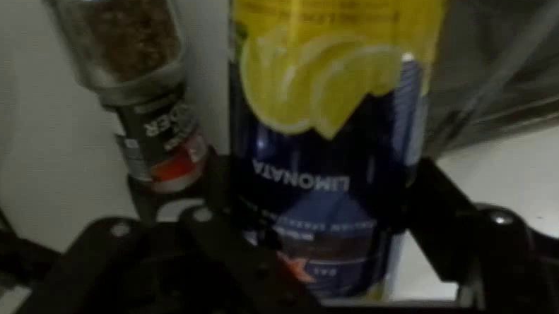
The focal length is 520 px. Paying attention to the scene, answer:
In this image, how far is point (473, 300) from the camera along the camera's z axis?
0.336 ft

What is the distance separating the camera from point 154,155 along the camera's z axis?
0.609 ft

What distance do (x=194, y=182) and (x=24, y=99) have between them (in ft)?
0.274

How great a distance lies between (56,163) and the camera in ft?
0.756

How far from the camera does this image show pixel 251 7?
0.123 meters

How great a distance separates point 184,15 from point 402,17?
110 mm

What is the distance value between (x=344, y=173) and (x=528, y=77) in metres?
0.163

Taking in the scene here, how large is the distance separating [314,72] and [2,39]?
0.140 m

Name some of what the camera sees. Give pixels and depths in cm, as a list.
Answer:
- can (331, 55): 12.1 cm

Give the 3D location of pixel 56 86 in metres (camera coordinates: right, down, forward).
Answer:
(-0.094, -0.030, 0.209)

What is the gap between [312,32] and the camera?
0.119 metres

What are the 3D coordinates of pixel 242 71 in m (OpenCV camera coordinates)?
(-0.010, -0.022, 0.132)

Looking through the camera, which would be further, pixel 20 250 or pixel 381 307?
pixel 20 250

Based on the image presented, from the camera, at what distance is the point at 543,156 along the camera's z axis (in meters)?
0.286

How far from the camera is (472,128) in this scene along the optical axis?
267 millimetres

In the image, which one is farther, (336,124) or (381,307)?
(336,124)

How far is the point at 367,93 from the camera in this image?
0.125 meters

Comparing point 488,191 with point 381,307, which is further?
point 488,191
